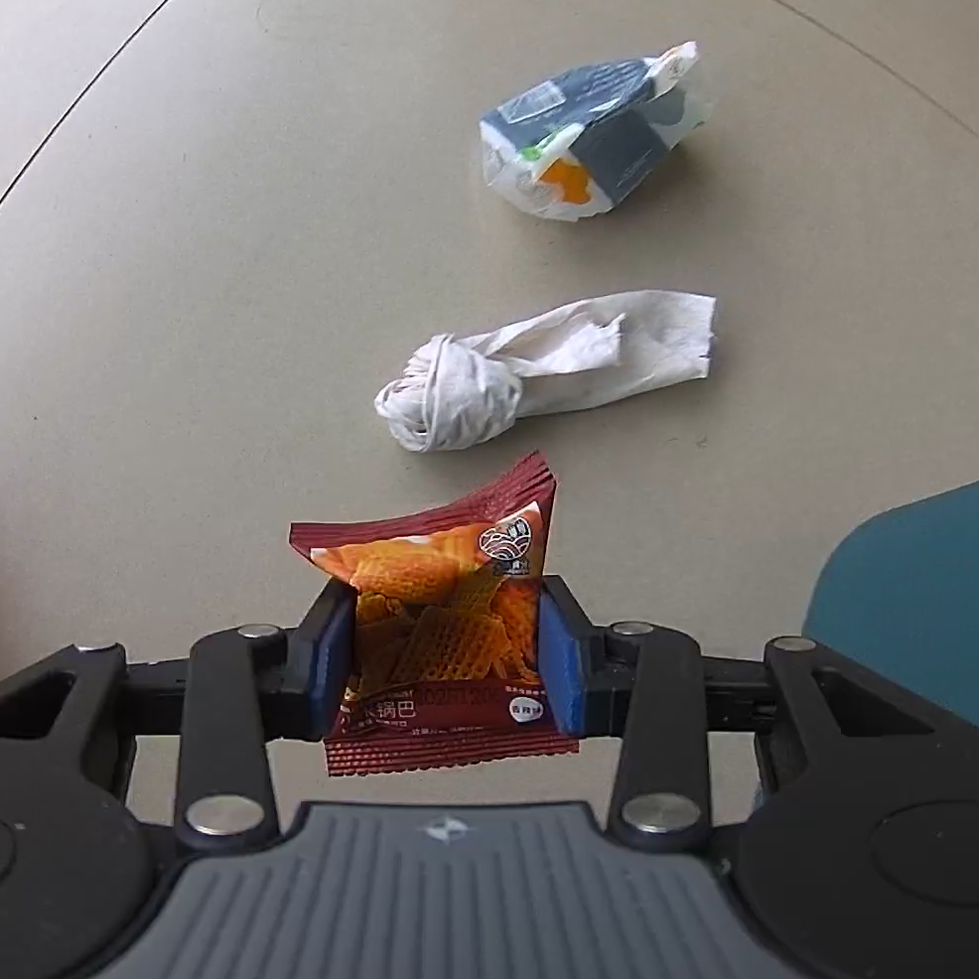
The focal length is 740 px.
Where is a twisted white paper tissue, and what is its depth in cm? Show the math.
Position in the image: (529, 374)
Edge pixels: (535, 316), (560, 413)
Size in pixels = sqrt((560 - 535)^2 + (413 - 316)^2) = 100 px
Real size: about 4.3 cm
Depth = focal length * real size / size in pixels = 740 * 4.3 / 100 = 31.8 cm
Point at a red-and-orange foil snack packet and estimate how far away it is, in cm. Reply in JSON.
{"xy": [443, 631], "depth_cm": 13.1}
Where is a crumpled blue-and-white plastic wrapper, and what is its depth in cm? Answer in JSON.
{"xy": [590, 129], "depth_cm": 30.6}
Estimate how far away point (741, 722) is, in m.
0.087
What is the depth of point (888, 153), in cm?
38.5
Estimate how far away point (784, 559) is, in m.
0.320
